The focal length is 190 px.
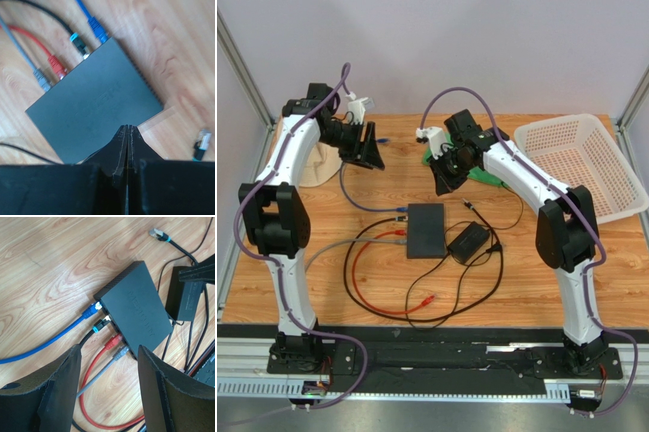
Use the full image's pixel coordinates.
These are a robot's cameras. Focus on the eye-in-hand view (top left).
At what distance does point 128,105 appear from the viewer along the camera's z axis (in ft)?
0.735

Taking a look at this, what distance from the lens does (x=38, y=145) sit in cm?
31.7

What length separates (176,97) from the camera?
0.227m

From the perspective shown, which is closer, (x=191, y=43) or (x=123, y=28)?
(x=191, y=43)

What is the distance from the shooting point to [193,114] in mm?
225

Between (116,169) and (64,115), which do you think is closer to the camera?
(116,169)

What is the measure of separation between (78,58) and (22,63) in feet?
0.288

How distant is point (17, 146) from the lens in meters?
0.332

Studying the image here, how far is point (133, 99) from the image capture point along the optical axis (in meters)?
0.220

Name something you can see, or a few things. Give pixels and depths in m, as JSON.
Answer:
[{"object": "loose plug", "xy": [202, 140], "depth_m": 0.218}]

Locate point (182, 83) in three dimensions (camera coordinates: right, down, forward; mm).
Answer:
(89, -28, 221)

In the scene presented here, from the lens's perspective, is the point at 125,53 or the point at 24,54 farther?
the point at 24,54

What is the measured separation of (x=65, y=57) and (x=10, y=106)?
0.412 feet

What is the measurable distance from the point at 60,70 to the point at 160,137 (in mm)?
156

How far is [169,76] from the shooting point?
22.4cm

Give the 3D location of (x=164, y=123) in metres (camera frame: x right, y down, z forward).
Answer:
(0.074, 0.020, 0.240)

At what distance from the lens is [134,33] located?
226 millimetres

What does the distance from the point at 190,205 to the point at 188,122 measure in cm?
22.0
